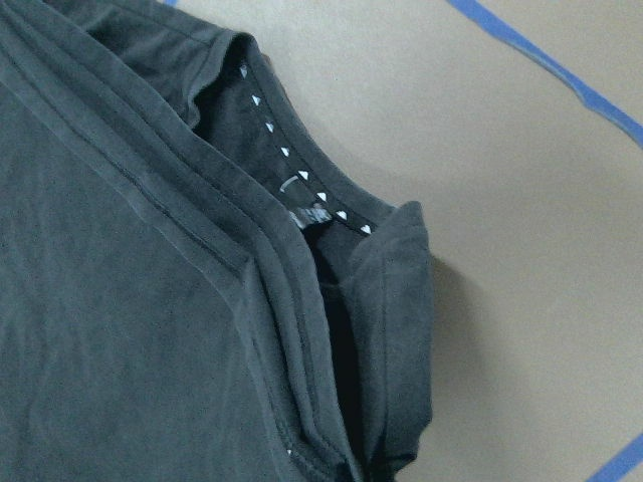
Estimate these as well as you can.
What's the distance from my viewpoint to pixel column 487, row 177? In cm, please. 26.5 cm.
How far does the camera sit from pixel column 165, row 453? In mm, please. 285 mm.
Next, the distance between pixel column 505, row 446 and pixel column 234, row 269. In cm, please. 18.4 cm.
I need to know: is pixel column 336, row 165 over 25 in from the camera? No.
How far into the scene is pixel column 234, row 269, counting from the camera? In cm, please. 27.5 cm.
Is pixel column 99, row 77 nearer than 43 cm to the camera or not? Yes.
